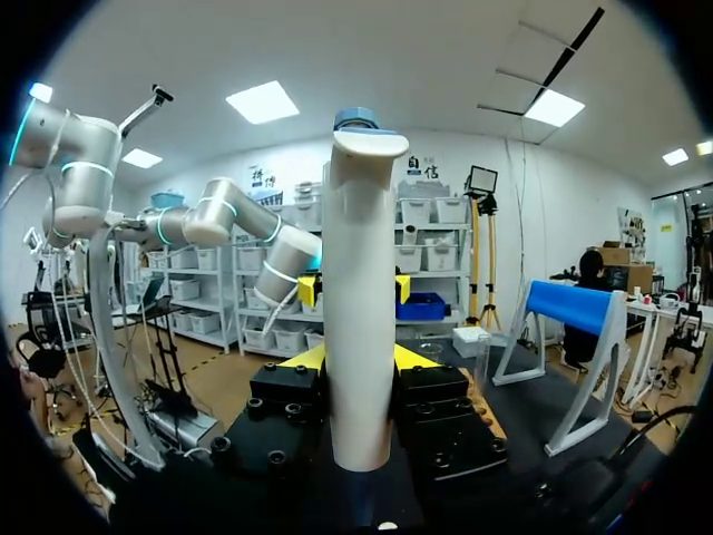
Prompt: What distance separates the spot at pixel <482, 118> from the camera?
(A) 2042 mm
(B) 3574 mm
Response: (A)

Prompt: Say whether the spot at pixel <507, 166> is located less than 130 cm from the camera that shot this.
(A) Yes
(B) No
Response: (B)

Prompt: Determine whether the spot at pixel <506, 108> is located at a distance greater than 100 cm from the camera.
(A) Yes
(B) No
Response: (A)

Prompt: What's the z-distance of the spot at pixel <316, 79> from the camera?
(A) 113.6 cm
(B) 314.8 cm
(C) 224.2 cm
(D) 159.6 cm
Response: (D)

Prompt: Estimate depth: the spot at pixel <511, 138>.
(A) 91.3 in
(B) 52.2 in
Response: (A)

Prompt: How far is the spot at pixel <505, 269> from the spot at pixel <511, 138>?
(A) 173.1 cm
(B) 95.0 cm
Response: (A)

